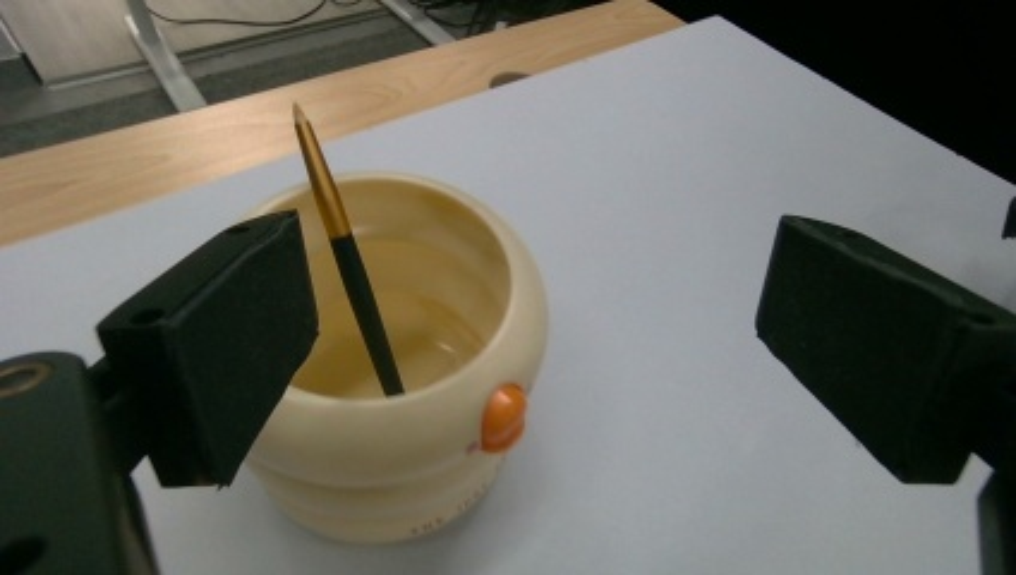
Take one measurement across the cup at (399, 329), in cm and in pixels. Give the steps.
Physical size ≈ 12.2 cm
Endpoints: (391, 539), (405, 175)
Size in pixels = √((405 - 391)² + (539 - 175)²) = 364 px
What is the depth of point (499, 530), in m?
0.200
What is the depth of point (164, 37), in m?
1.477
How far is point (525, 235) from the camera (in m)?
0.300
